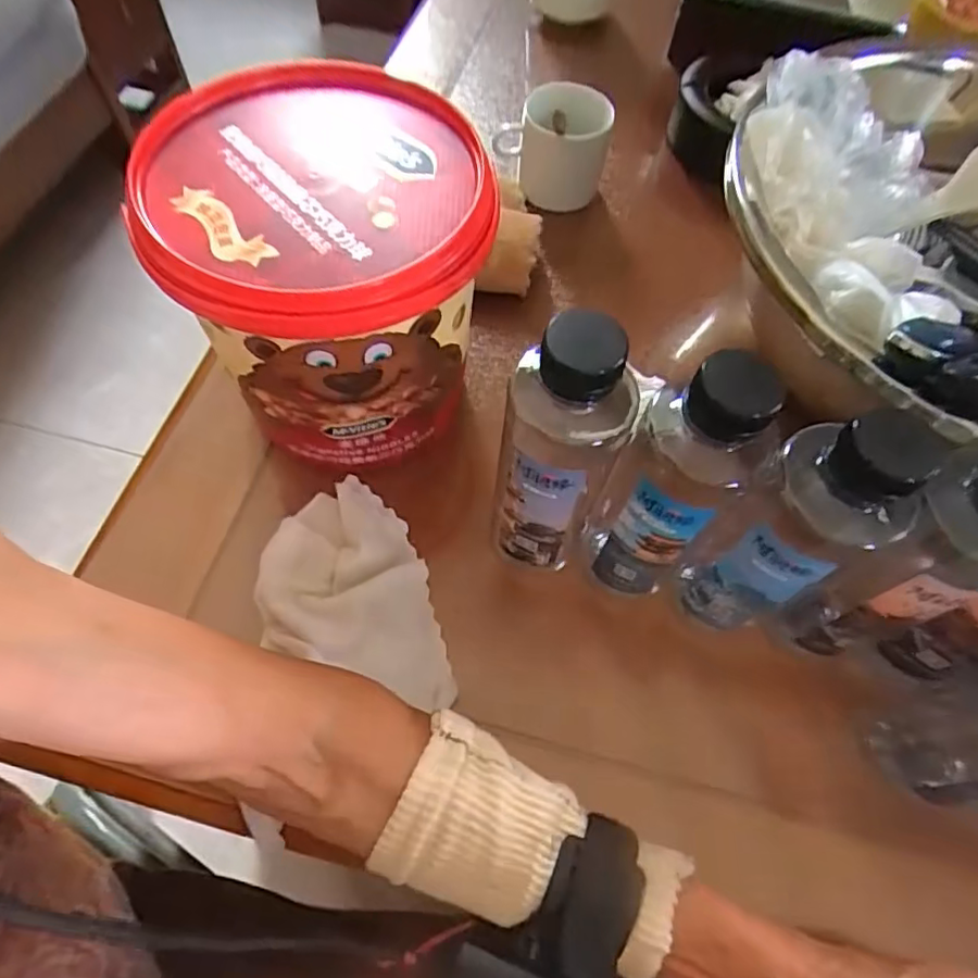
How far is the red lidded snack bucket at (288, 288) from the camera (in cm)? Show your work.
Opposite edges: (332, 60), (332, 467)
Actual span ≈ 22.7 cm
Span in the image = 467 - 60 = 407 px
Focal length ≈ 630 px
Depth = focal length × actual span / span in the image = 630 × 22.7 / 407 = 35.1 cm
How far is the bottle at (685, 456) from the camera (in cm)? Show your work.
Opposite edges: (768, 365), (592, 576)
Actual span ≈ 12.7 cm
Span in the image = √((768 - 592)² + (576 - 365)²) = 275 px
Depth = focal length × actual span / span in the image = 630 × 12.7 / 275 = 29.1 cm
